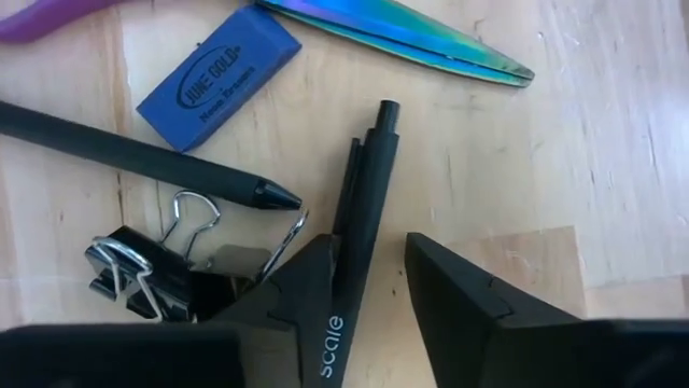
If I slice the image with a vertical cut through the gripper, which piece, left or right, would contain the binder clips @ (145, 271)?
Left
If you edit the photo so the black pen @ (361, 217) and the binder clips @ (145, 271) trade places, would the black pen @ (361, 217) then be on the right or left of the binder clips @ (145, 271)?
Left
